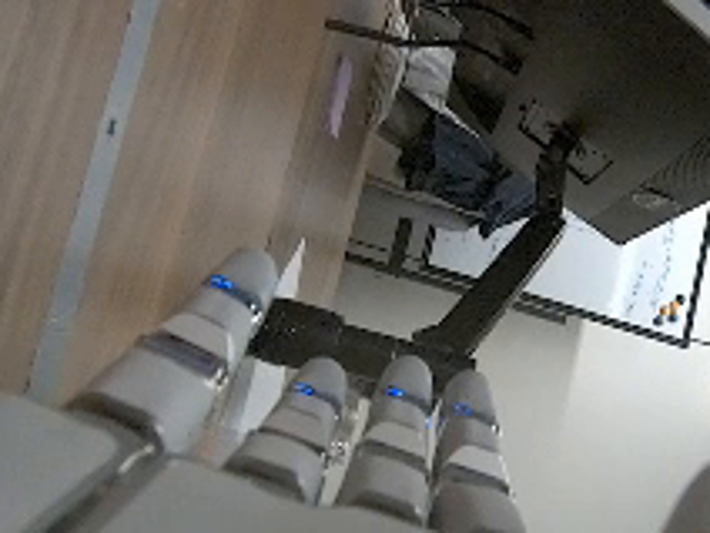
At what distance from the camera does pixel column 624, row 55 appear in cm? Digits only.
70.6

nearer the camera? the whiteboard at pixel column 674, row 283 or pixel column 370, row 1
pixel column 370, row 1

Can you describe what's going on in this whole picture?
A grey robotic hand with small blue lights on its fingers stretches over a wood-look desk in a tilted view. Beyond it are the back of a screen on a black arm, some dark fabric, and a white board with writing on it against a pale wall.

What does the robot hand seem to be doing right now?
Reaching over a desk

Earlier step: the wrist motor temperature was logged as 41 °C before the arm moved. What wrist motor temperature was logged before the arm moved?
The wrist motor temperature was logged as 41 °C.

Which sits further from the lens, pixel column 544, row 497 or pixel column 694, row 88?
pixel column 544, row 497

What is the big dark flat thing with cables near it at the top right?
It looks like the back of a computer monitor.

